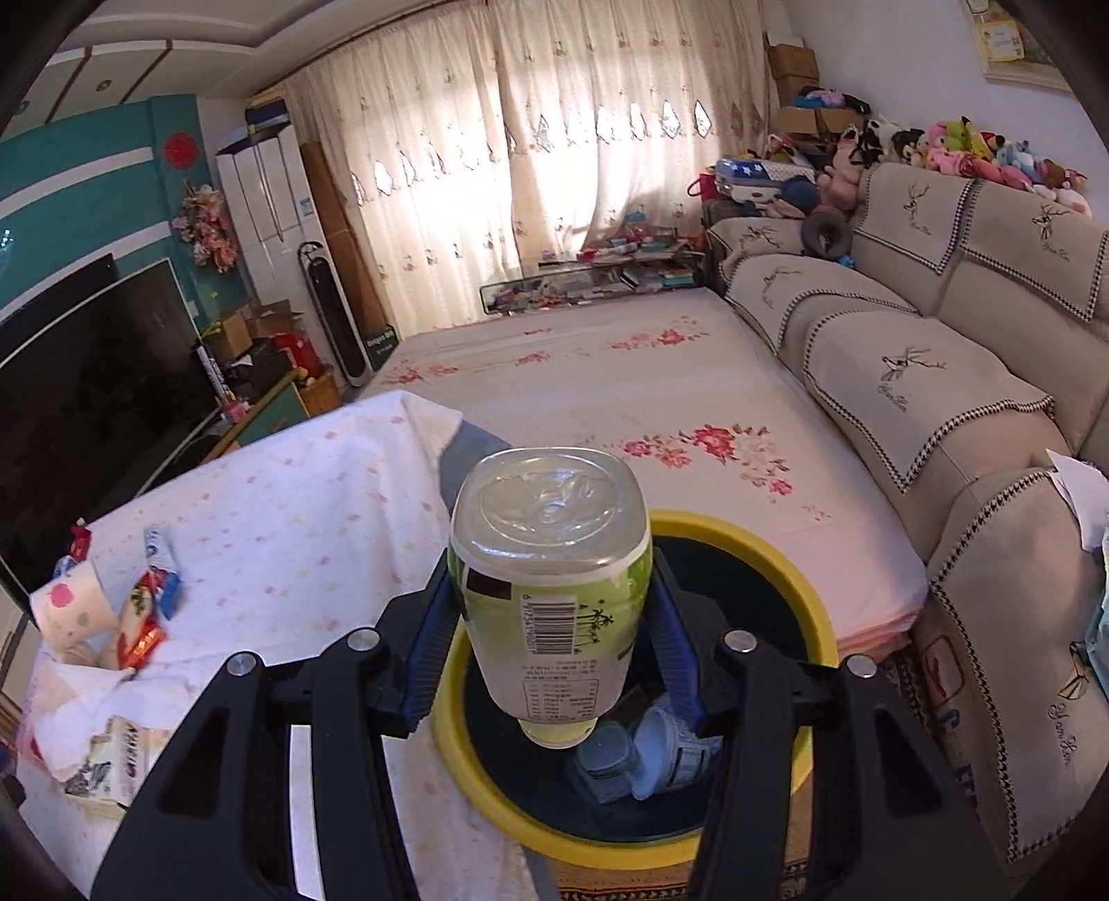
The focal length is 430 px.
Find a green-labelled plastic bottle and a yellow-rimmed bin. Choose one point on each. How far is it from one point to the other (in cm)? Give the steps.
Green-labelled plastic bottle: pixel (552, 597), depth ≈ 9.1 cm
Yellow-rimmed bin: pixel (811, 610), depth ≈ 19.8 cm
Difference across the image ≈ 16.0 cm
Depth difference = 19.8 - 9.1 = 10.7 cm
Total distance = √(difference across the image² + depth difference²) = √(16.0² + 10.7²) = 19.2 cm
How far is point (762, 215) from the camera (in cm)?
157.7
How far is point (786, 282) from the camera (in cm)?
120.7
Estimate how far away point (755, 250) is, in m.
1.512
